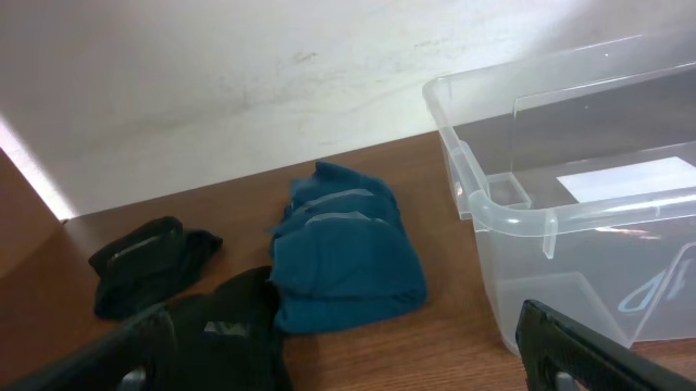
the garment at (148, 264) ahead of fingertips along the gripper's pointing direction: 24.6 cm
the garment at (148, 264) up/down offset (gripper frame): down: 16.8 cm
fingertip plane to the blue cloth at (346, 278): 14.9 cm
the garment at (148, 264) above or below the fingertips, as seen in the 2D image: above
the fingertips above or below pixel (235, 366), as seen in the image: above
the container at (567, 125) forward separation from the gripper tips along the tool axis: 33.0 cm
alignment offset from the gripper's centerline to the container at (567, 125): right: 25.1 cm, down: 3.2 cm
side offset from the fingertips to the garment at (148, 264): left: 22.4 cm
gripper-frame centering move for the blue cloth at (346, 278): left: 0.2 cm, down: 10.7 cm
